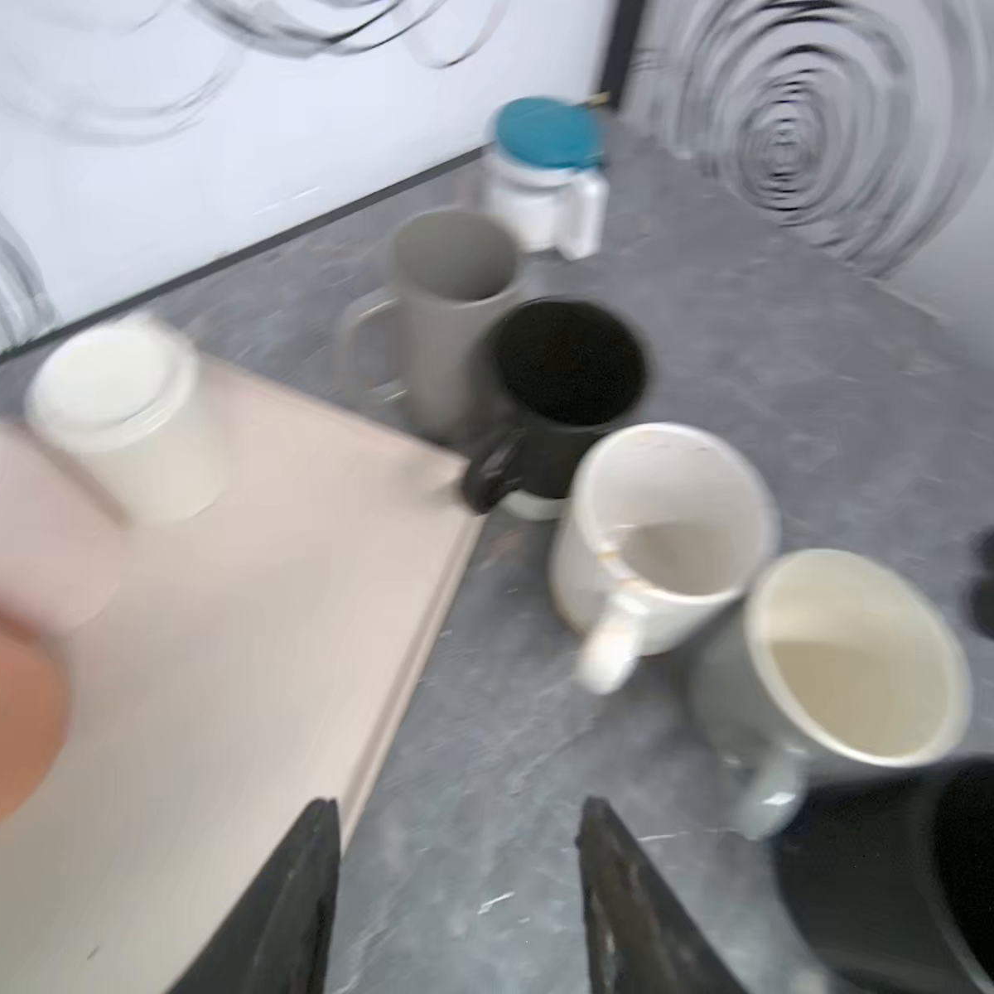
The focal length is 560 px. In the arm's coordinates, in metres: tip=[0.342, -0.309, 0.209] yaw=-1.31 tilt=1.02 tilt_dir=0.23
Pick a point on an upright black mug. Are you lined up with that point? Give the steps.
Upright black mug: at (977, 879)
Spot straight below the gripper: (431, 859)
Gap right in the picture ≈ 0.232 m
Gap up in the picture ≈ -0.011 m
Picture right, in the arm's axes = (cos(yaw), sin(yaw)) = (cos(-1.31), sin(-1.31)) = (0.258, -0.966)
Picture up, in the arm's axes = (-sin(yaw), cos(yaw)) = (0.966, 0.258)
Move = gap right × picture right + gap up × picture up = 0.232 × (0.258, -0.966) + (-0.011) × (0.966, 0.258) = (0.049, -0.227) m
Target = tip + move = (0.342, -0.309) + (0.049, -0.227) = (0.391, -0.536) m
Distance to move = √(0.049² + (-0.227)²) = 0.232 m
Lined up (within 0.02 m)? 0.232 ≥ 0.02, so no
